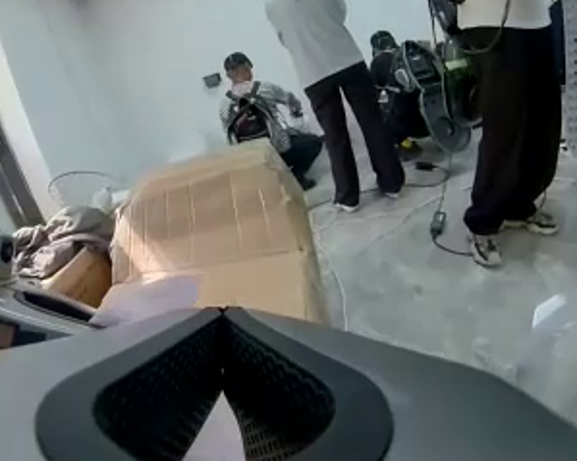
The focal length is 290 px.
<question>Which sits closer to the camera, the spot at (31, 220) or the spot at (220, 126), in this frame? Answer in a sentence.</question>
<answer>Looking at the spot at (31, 220) and the spot at (220, 126), the camera sits closer to the spot at (31, 220).</answer>
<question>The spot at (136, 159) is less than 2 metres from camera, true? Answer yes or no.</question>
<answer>no</answer>
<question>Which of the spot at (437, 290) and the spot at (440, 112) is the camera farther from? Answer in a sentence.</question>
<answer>Of the spot at (437, 290) and the spot at (440, 112), the one farther from the camera is the spot at (440, 112).</answer>
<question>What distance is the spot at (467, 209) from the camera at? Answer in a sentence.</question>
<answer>The camera sees the spot at (467, 209) at a depth of 1.14 metres.</answer>
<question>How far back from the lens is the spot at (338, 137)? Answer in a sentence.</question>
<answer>Looking through the camera, the spot at (338, 137) is about 1.49 metres away.</answer>
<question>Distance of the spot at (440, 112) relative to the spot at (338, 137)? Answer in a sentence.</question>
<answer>The estimated distance from the spot at (440, 112) to the spot at (338, 137) is 0.72 metres.</answer>
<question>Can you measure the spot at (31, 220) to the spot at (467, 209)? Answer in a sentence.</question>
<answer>The direct distance between the spot at (31, 220) and the spot at (467, 209) works out to 2.48 metres.</answer>
